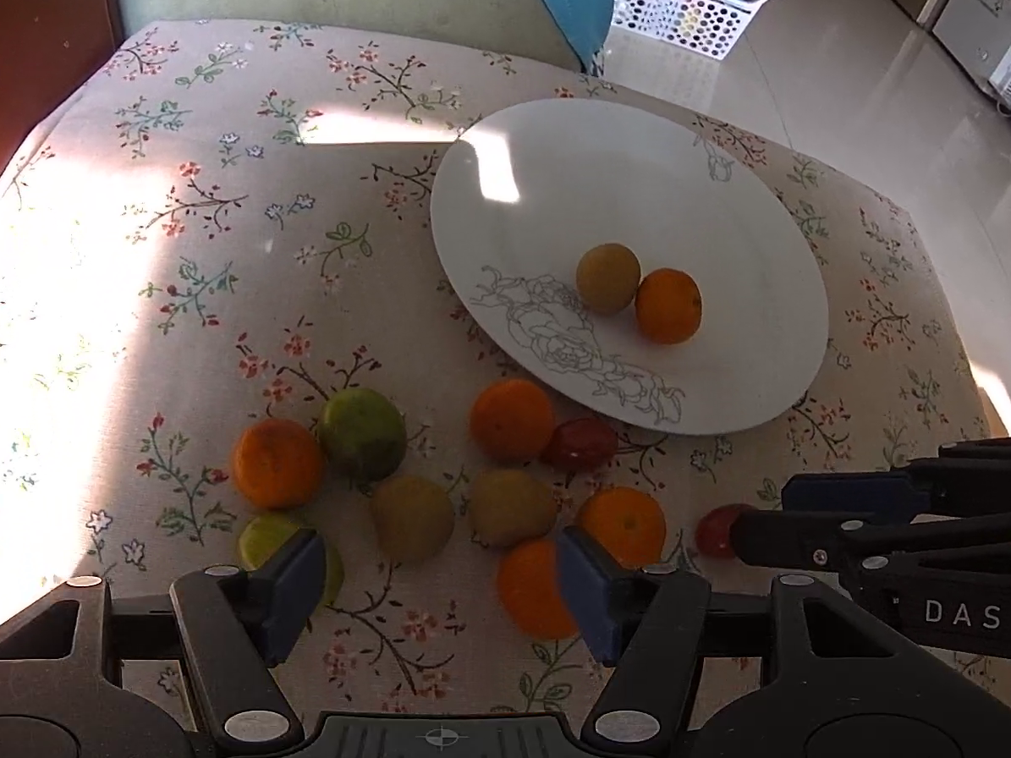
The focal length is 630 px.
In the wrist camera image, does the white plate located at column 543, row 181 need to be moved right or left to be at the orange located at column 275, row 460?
left
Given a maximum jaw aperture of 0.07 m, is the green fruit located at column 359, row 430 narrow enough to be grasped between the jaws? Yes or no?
yes
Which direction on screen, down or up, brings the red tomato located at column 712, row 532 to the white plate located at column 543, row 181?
up
